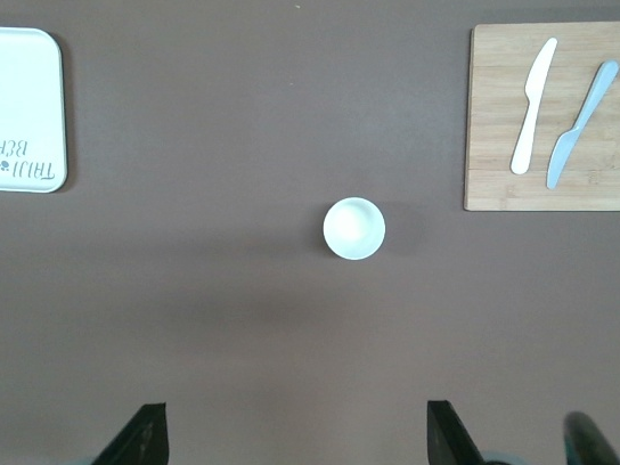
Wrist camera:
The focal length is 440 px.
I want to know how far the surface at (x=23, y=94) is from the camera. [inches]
24.7 in.
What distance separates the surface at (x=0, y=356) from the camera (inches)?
27.3 in.
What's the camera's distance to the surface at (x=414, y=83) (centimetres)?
58.6 cm.
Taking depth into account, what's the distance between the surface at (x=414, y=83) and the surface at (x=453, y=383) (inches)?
16.9 in.
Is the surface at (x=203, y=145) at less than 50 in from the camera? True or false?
True.
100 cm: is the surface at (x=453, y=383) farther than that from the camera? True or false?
False.
